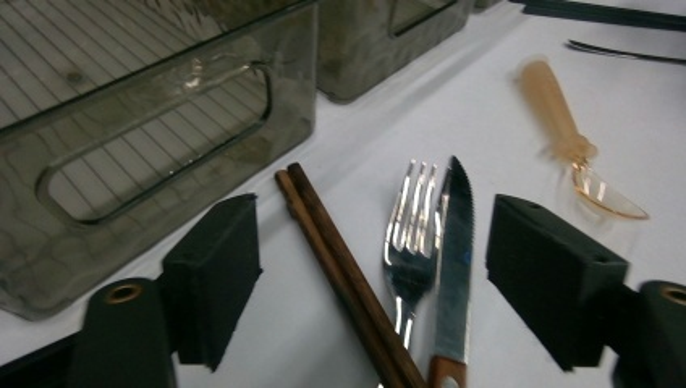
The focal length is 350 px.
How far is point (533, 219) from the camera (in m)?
0.079
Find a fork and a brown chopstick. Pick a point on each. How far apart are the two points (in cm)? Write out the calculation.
Fork: pixel (410, 251), depth: about 15.8 cm
Brown chopstick: pixel (392, 359), depth: about 12.4 cm
Gap in the image plane: about 3.5 cm
Depth gap = 15.8 - 12.4 = 3.4 cm
Straight-line distance = sqrt(gap in the image plane^2 + depth gap^2) = sqrt(3.5^2 + 3.4^2) = 4.9 cm
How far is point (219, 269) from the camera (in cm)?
7.2
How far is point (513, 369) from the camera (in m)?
0.136
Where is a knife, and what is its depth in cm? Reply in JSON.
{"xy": [448, 358], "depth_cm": 12.9}
